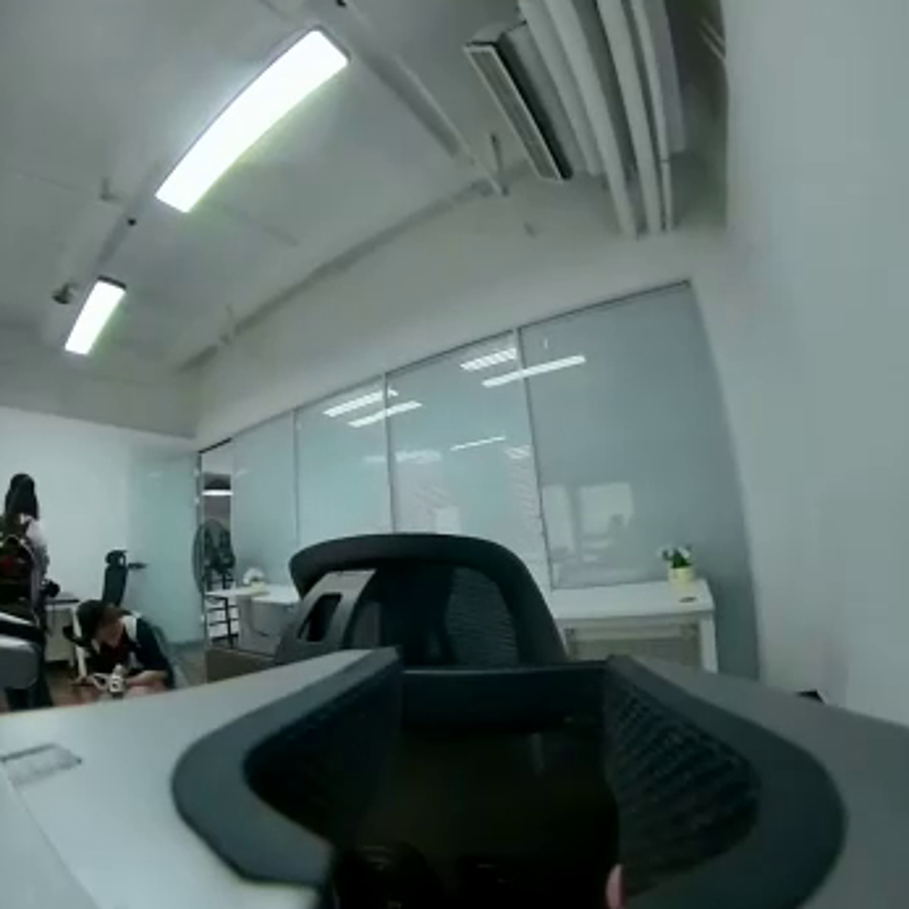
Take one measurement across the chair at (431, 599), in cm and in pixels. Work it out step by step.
Actual size ≈ 22.5 cm
Edges: (299, 599), (543, 599)
Size in pixels = 543 − 299 = 244 px
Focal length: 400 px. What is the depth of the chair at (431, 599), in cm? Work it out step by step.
Distance from the camera = focal length × actual size / size in pixels = 400 × 22.5 / 244 = 36.9 cm
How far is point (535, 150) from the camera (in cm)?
162.4
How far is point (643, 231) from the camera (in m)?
2.085
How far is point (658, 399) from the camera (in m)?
2.002
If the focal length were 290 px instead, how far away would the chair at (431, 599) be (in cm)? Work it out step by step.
Distance from the camera = focal length × actual size / size in pixels = 290 × 22.5 / 244 = 26.7 cm
